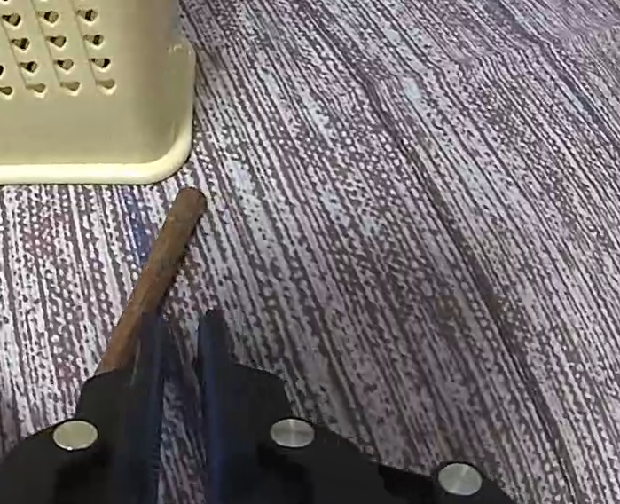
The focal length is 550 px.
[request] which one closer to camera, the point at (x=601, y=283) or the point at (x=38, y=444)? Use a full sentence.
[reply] For the point at (x=601, y=283) versus the point at (x=38, y=444), closer to the camera is the point at (x=38, y=444).
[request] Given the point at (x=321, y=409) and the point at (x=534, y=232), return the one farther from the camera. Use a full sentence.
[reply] Between the point at (x=534, y=232) and the point at (x=321, y=409), the one that lies farther from the camera is the point at (x=534, y=232).
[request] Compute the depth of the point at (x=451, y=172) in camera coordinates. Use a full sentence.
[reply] Relative to the camera, the point at (x=451, y=172) sits at a depth of 16.2 cm.
